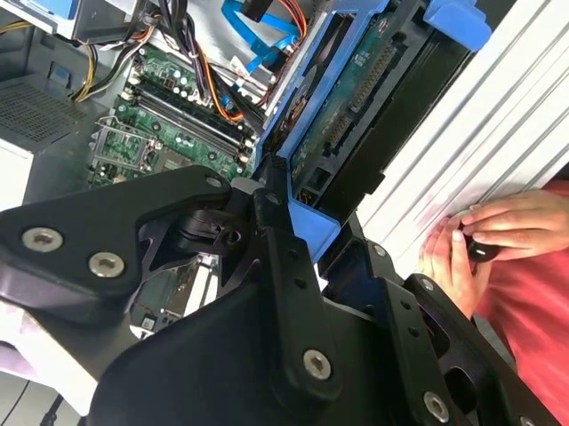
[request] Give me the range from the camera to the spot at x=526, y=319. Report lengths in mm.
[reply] 623 mm
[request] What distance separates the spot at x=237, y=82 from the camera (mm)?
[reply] 359 mm
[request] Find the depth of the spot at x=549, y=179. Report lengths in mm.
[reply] 478 mm
